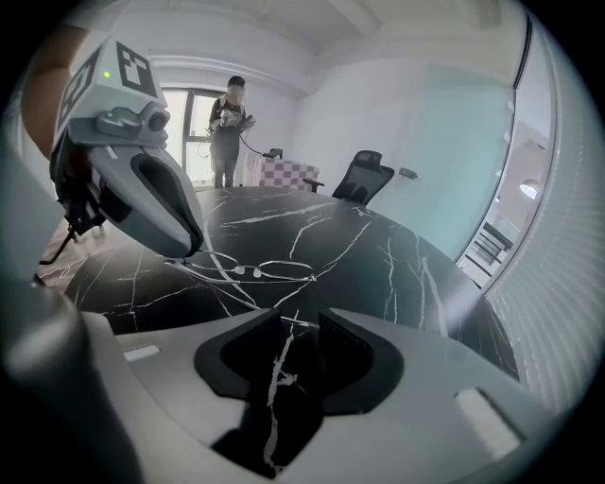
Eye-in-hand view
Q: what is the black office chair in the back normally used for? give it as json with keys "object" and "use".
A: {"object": "office chair", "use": "sitting on, usually at a desk or table"}
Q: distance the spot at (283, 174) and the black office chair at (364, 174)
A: That's roughly 78.7 cm.
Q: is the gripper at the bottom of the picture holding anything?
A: no, its black jaws are open with nothing held between them.
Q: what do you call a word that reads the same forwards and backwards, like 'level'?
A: it's called a palindrome.
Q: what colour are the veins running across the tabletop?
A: white or light grey
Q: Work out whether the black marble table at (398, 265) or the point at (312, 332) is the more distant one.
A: The black marble table at (398, 265) lies farther out.
